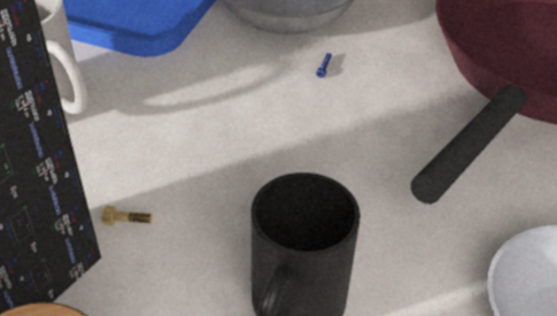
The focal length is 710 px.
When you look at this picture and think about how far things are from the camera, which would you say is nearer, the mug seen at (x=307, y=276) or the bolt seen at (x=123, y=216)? mug
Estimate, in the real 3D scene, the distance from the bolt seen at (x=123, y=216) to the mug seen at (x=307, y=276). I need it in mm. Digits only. 171
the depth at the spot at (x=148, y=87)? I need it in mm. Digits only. 641
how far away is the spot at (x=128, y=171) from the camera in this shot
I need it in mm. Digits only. 566
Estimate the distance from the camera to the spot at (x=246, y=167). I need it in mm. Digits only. 573
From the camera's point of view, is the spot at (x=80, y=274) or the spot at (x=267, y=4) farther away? spot at (x=267, y=4)
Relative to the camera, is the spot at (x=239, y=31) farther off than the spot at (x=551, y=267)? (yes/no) Yes.
